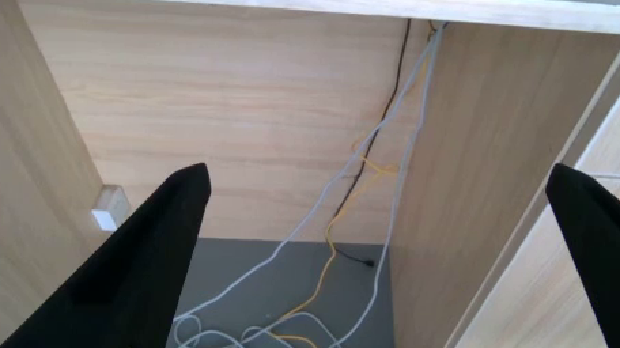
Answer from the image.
Looking through the camera, pixel (21, 235) is about 93.0 centimetres away.
Depth-wise, of pixel (61, 208) and pixel (494, 212), the nearer is pixel (494, 212).
The distance between the lens and pixel (309, 189) is 119.4 centimetres.
From where the picture was taken, pixel (155, 106) is about 104.8 centimetres away.
Pixel (235, 173) has a depth from the camera of 117.8 centimetres.
The estimated depth of pixel (450, 45) from the camera is 77.9 centimetres.
